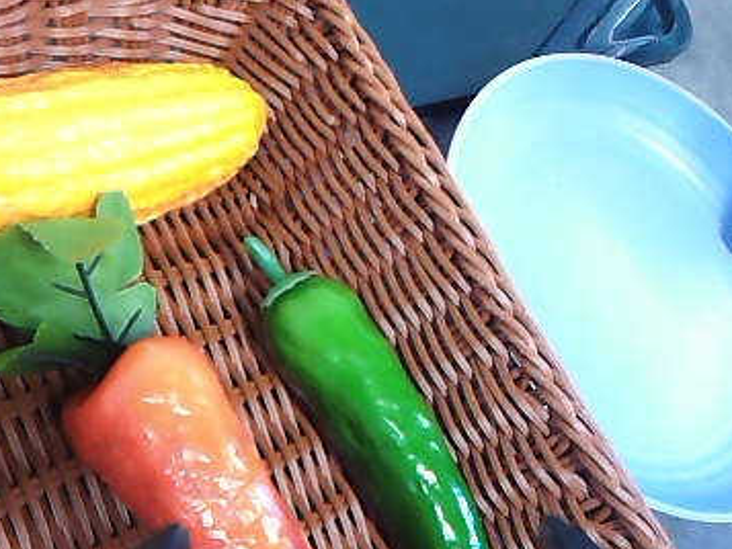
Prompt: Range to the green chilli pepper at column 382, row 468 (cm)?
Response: 27.2 centimetres

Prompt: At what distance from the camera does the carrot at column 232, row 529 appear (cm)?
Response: 23.3 centimetres

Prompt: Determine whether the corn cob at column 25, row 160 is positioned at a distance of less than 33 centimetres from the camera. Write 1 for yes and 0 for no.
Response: 1

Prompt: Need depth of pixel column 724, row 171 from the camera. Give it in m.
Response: 0.440 metres

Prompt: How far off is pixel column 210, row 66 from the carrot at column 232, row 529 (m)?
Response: 0.140 metres

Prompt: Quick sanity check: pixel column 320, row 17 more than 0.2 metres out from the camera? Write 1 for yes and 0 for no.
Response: 1

